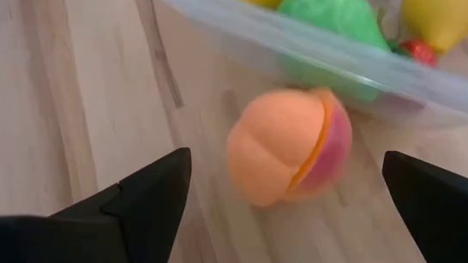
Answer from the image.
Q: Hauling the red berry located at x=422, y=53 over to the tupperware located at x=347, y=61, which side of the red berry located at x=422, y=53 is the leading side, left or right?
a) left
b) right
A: a)
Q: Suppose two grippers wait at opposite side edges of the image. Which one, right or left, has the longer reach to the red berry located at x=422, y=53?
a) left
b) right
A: a)
